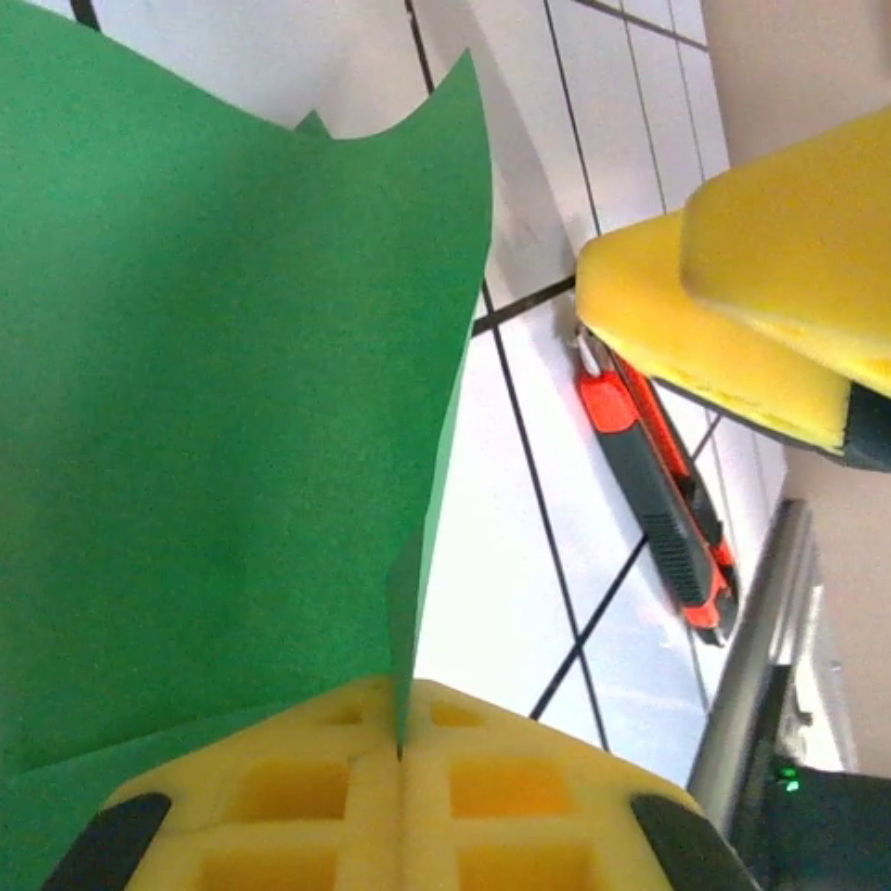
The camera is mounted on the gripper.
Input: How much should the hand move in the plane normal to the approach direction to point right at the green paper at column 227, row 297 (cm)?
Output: Left: 2.7 centimeters / up: 4.1 centimeters.
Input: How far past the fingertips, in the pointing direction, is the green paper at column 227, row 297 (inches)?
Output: 2.0 inches.
